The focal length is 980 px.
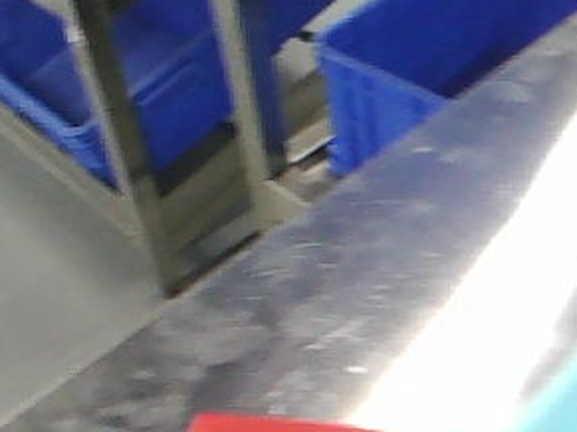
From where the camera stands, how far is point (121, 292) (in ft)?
5.300

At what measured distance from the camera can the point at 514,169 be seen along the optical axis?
1.498 feet

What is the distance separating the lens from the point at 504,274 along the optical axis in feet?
1.335

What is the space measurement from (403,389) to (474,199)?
0.371 feet

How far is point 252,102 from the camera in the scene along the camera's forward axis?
1064mm

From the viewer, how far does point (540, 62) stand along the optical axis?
52.0 centimetres

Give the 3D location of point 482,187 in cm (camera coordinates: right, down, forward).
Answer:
(9.0, -1.4, 45.0)

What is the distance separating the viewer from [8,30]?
1781 mm

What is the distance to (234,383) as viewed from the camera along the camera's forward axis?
1.261 feet

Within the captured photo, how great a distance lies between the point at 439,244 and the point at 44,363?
3.946ft

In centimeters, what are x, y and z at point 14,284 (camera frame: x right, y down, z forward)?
(-46.0, 11.5, 166.3)

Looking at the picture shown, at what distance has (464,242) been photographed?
1.389 feet

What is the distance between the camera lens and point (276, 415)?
0.373 m

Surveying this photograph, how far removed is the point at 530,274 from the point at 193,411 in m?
0.150

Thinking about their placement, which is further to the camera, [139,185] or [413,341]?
[139,185]

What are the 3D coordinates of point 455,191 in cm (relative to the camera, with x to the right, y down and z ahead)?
(7.7, -1.2, 44.9)

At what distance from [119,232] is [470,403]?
1.417m

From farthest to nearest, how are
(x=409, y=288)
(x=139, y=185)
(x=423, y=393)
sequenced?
(x=139, y=185) > (x=409, y=288) > (x=423, y=393)

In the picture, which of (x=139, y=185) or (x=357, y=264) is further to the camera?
(x=139, y=185)

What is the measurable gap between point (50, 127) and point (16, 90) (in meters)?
0.120

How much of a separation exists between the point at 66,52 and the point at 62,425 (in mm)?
1550

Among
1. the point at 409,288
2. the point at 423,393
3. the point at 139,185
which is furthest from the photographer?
the point at 139,185
